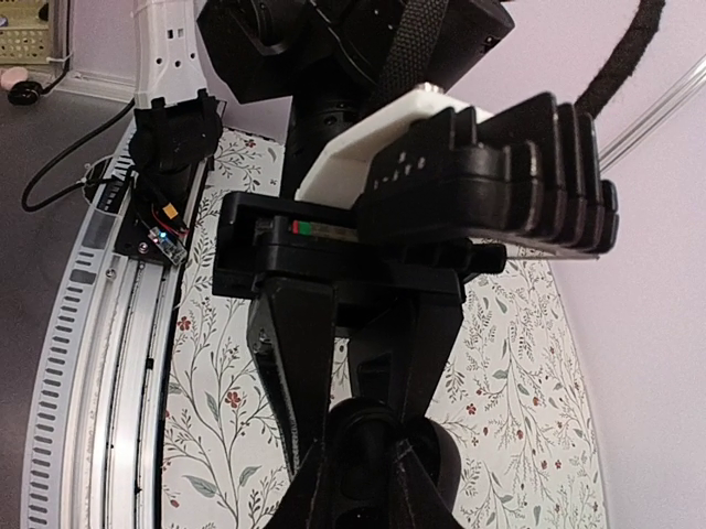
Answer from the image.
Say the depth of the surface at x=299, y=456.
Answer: 4.1 inches
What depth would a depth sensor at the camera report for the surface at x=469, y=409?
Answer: 18.4 inches
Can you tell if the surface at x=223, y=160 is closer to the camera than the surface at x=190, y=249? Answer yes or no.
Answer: no
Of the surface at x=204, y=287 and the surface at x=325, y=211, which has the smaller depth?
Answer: the surface at x=325, y=211
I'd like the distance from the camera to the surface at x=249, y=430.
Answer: 13.2 inches
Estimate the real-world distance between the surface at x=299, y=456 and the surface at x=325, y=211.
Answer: 3.1 inches
